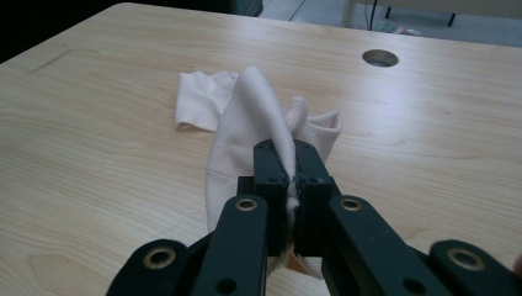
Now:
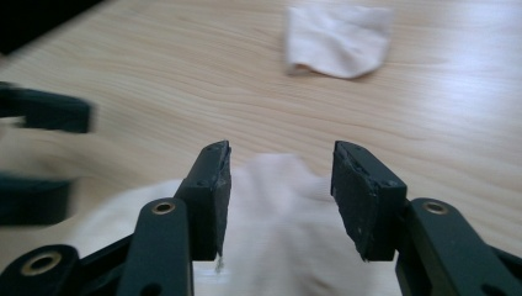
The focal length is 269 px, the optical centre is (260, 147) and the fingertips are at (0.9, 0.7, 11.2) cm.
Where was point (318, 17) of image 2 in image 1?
[202, 82]
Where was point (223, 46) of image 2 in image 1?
[127, 102]
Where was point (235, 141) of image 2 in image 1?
[126, 190]
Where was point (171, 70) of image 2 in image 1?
[77, 126]
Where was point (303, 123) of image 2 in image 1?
[181, 173]
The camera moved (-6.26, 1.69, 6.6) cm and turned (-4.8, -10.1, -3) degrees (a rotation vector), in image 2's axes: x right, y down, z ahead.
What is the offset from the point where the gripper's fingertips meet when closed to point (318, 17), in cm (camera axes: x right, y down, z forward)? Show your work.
In image 1: (202, 82)
Lens distortion: small
Without the rotation = (202, 82) rotated by (4.8, 10.1, 3) degrees = (254, 57)
Parallax in x = 254 - 318 = -64 px
Pixels from centre = 254 - 260 = -6 px
Depth = (focal length × move right - pixels from centre × move ahead) / parallax = (269 × (-6.26) - (-6) × 6.6) / (-64) = (-1683.94 - (-39.6)) / (-64) = -1644.34 / (-64) = 25.7 cm
Right of the camera = (x - centre x) × depth / focal length = (318 - 260) × 25.7 / 269 = 5.5 cm
Down from the camera = (y - centre y) × depth / focal length = (17 - 147) × 25.7 / 269 = -12.4 cm
From the fingertips = (right, down, depth) - fingertips = (5.5, -12.4, 25.7) - (0.9, 0.7, 11.2) = (4.6, -13.1, 14.5) cm
Between the fingers? no
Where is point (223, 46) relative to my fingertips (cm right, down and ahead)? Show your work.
In image 1: (127, 102)
Lens distortion: small
Without the rotation = (127, 102) rotated by (4.8, 10.1, 3) degrees = (183, 77)
Parallax in x = 183 - 223 = -40 px
Pixels from centre = 183 - 260 = -77 px
Depth = (focal length × move right - pixels from centre × move ahead) / parallax = (269 × (-6.26) - (-77) × 6.6) / (-40) = (-1683.94 - (-508.2)) / (-40) = -1175.74 / (-40) = 29.4 cm
Right of the camera = (x - centre x) × depth / focal length = (223 - 260) × 29.4 / 269 = -4.0 cm
Down from the camera = (y - centre y) × depth / focal length = (46 - 147) × 29.4 / 269 = -11.0 cm
From the fingertips = (right, down, depth) - fingertips = (-4.0, -11.0, 29.4) - (0.9, 0.7, 11.2) = (-4.9, -11.7, 18.2) cm
Between the fingers? no
